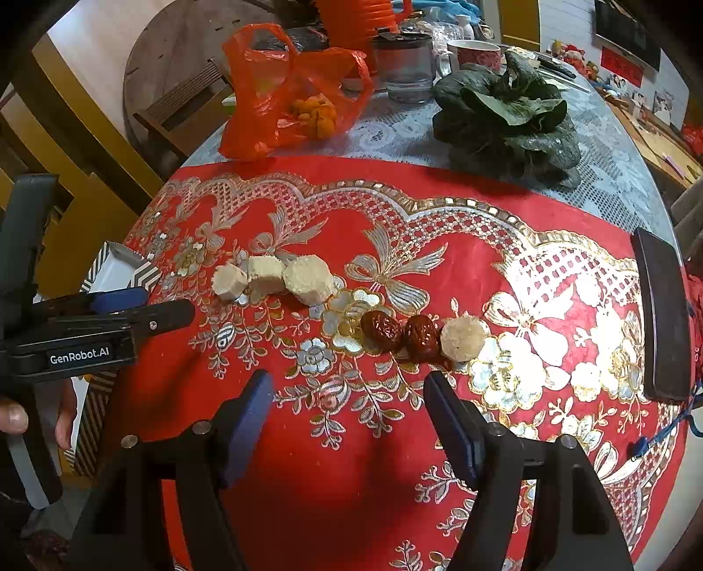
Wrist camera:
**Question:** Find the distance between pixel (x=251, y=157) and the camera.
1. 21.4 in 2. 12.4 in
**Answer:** 2

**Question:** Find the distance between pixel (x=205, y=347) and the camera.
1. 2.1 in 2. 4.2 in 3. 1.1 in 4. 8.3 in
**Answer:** 4

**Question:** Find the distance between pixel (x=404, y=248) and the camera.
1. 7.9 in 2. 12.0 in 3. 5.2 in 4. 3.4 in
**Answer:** 1

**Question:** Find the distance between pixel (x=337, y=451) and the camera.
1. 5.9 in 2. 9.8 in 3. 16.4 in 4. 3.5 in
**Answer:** 1

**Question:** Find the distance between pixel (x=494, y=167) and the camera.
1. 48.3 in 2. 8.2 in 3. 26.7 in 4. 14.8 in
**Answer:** 2

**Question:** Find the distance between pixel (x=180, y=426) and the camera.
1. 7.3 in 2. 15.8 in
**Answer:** 1

